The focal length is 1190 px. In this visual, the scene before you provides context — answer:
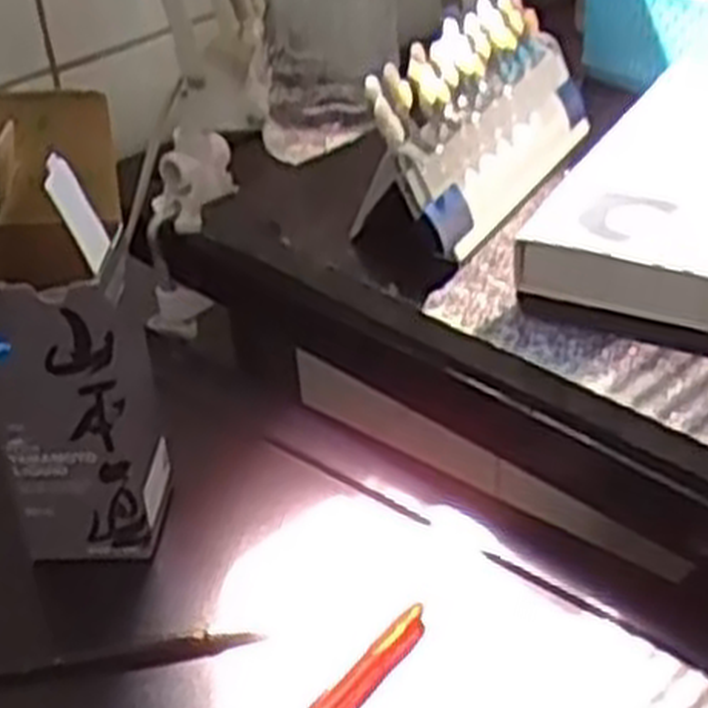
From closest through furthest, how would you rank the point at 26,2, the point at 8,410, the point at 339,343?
the point at 8,410 < the point at 339,343 < the point at 26,2

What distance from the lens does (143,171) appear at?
64.2 cm

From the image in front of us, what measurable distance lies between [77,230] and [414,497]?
0.197 meters

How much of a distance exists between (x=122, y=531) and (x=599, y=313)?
0.225 meters

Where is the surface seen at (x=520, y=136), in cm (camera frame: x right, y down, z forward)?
(8.4, -11.0, 61.3)

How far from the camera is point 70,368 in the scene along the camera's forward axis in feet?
1.501

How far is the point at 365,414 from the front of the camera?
575mm

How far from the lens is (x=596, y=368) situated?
48.3cm

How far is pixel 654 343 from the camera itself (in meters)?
0.492

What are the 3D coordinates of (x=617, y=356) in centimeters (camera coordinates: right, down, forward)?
(10.7, 0.1, 48.7)

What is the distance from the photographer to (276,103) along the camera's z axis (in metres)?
0.701

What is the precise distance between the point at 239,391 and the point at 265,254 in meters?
0.073

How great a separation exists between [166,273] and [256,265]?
0.069 meters

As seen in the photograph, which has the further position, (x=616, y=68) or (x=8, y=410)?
(x=616, y=68)

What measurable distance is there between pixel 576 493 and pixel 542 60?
0.826 ft

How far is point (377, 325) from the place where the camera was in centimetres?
55.5

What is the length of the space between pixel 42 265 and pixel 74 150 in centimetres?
5.0

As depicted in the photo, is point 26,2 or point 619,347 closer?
point 619,347

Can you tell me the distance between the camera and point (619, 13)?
694 mm

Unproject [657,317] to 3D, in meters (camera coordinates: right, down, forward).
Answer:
(0.129, -0.015, 0.510)

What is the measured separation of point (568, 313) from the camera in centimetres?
52.5

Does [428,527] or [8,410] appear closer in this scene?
[8,410]

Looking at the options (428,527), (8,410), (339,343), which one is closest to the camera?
(8,410)
